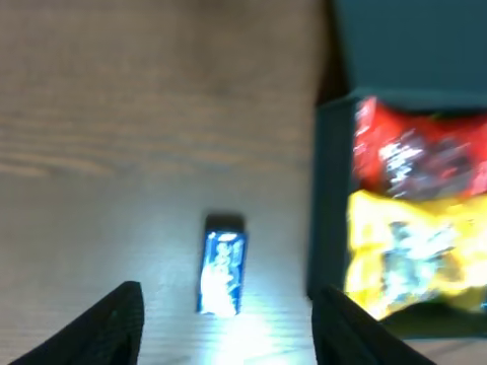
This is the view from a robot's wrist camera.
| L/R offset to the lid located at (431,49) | right 15.0 centimetres |
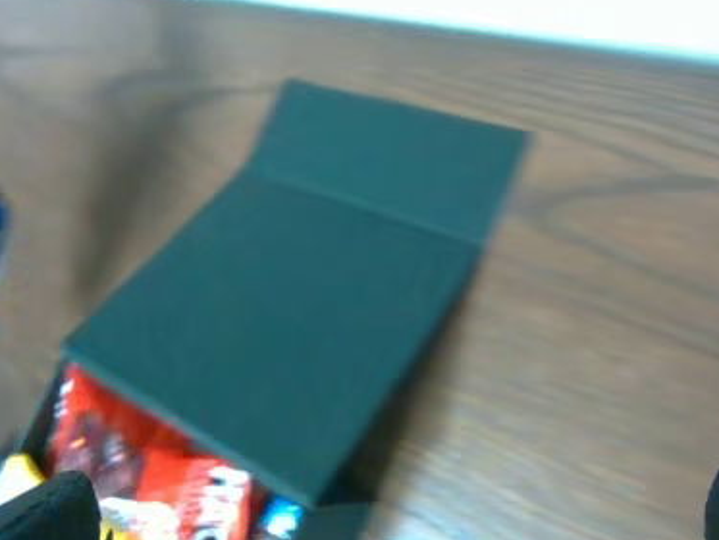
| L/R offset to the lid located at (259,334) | left 8.1 centimetres |
